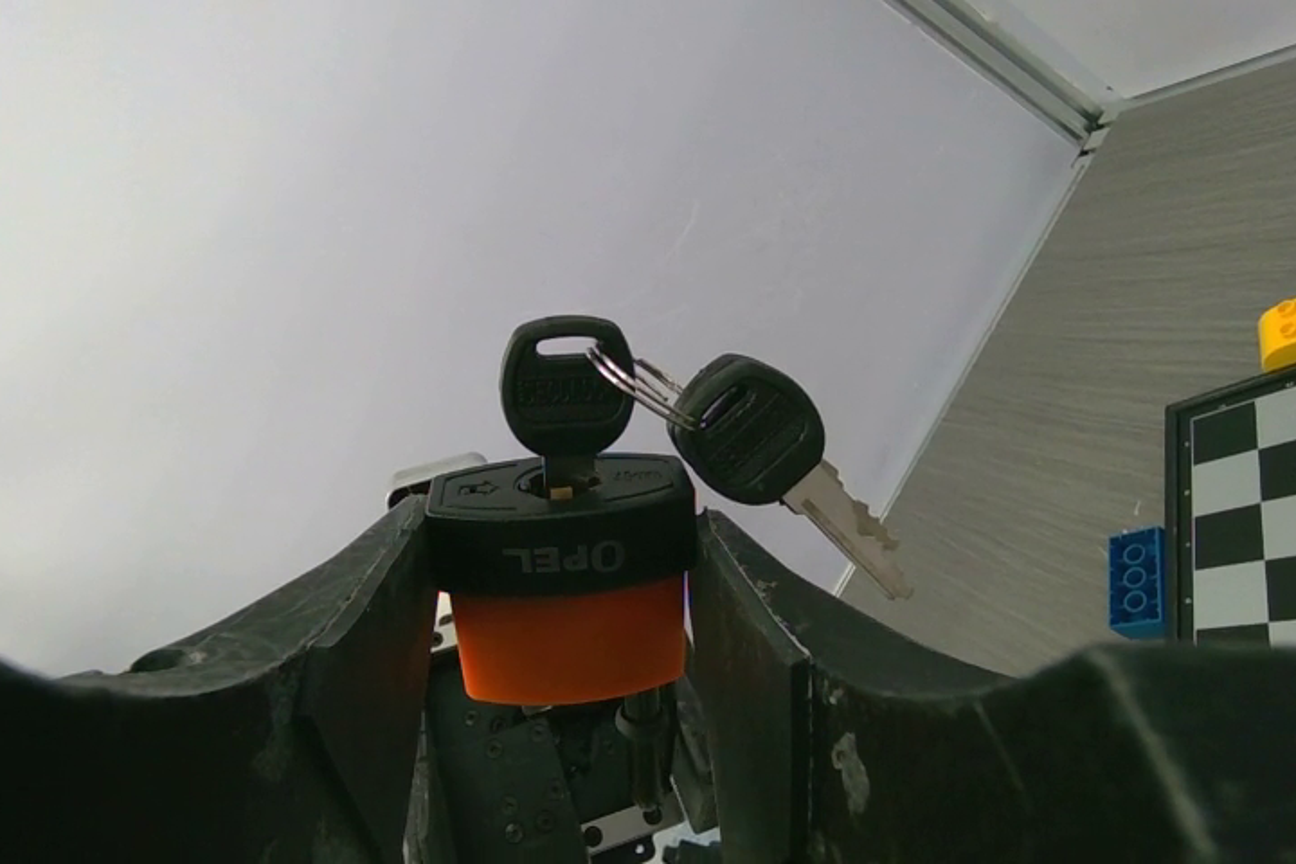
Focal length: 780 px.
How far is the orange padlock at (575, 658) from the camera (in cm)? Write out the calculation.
Real size ≈ 2.0 cm
Endpoints: (568, 595), (580, 703)
Size in the image = √((580 − 568)² + (703 − 595)²) = 109 px
Depth = focal length × real size ÷ size in the image = 780 × 2.0 ÷ 109 = 14.3 cm
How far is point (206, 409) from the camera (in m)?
0.721
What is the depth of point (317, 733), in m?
0.072
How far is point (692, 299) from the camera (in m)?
0.780
